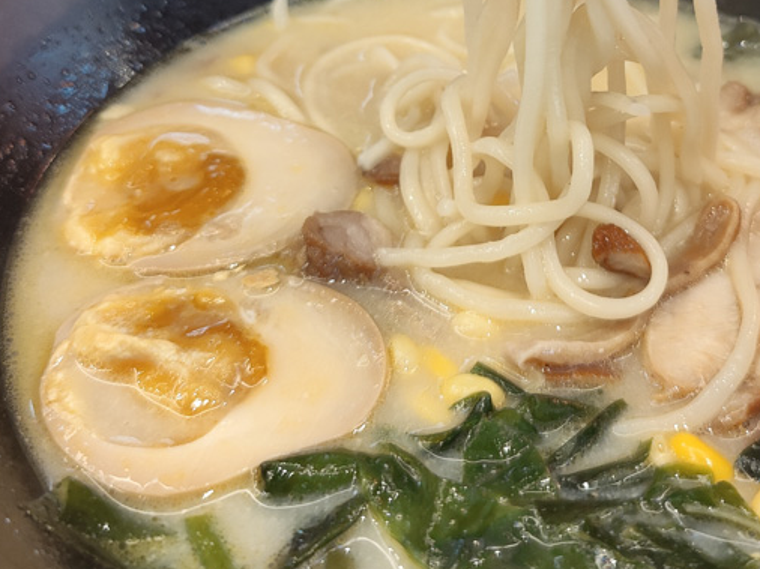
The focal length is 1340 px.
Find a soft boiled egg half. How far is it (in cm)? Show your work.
Position in the image: (208, 380)
Opposite edges: (42, 407), (385, 350)
Span in the image = √((385 - 42)² + (407 - 350)²) = 348 px
Actual span ≈ 5.3 cm
Depth = focal length · actual span / span in the image = 1340 · 5.3 / 348 = 20.4 cm
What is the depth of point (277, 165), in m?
0.24
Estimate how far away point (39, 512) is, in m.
0.19
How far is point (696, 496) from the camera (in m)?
0.19
